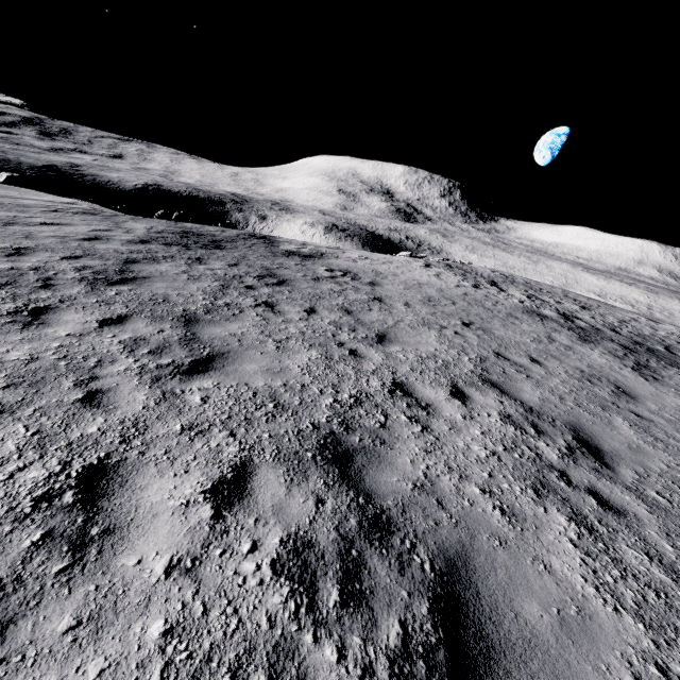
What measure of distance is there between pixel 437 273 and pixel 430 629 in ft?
64.2

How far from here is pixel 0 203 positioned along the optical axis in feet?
39.0

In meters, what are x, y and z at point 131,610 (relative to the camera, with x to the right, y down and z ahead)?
(-1.18, 1.53, 1.92)

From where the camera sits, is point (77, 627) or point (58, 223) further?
point (58, 223)

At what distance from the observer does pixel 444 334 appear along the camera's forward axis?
9.02 m

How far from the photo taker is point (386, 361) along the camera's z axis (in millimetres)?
6449

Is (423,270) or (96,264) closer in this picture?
(96,264)

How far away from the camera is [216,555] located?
2.31 meters

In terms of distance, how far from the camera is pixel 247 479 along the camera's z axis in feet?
9.84

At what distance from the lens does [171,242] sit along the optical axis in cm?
1206

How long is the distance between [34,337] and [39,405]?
69.2 inches

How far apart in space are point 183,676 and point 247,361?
386 cm

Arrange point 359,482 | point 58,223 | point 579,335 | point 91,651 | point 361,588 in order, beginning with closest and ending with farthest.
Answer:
1. point 91,651
2. point 361,588
3. point 359,482
4. point 58,223
5. point 579,335

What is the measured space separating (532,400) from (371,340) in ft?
10.7

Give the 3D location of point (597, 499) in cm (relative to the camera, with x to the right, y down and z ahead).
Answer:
(297, 184, 391)

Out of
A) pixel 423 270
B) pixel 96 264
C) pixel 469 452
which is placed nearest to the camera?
pixel 469 452

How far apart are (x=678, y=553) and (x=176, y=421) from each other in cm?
528

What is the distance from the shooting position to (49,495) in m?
2.49

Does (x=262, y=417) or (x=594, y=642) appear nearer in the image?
(x=594, y=642)

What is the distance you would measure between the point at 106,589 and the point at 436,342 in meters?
7.33

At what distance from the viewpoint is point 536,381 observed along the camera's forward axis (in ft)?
23.6

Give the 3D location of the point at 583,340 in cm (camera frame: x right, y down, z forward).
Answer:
(867, 2, 1209)

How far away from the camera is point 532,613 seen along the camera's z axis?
8.15 feet
